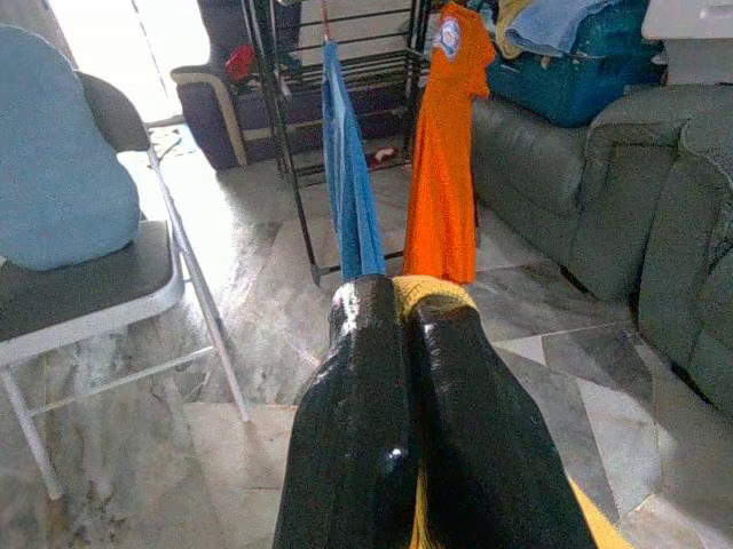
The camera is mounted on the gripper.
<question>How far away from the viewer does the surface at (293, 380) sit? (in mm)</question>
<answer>1057</answer>
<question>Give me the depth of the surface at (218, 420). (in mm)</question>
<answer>991</answer>
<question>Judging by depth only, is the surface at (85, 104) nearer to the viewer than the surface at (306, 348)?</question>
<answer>yes</answer>
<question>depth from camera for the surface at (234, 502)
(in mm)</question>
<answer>859</answer>
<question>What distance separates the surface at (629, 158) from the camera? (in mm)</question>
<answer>920</answer>
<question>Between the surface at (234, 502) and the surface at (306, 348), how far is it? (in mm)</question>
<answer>377</answer>
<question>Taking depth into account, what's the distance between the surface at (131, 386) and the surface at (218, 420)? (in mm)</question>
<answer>257</answer>
